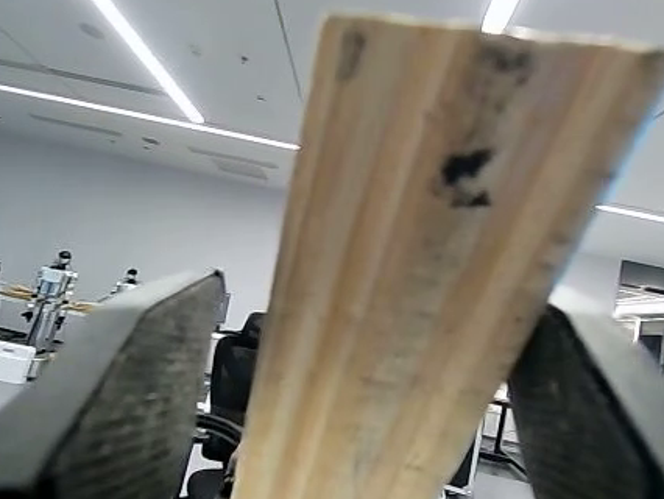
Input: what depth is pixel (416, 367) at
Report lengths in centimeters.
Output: Looks like 7.5 centimeters.
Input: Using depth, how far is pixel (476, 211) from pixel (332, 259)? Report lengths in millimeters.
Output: Best guess: 22 millimeters.
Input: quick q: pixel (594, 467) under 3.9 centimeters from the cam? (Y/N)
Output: N
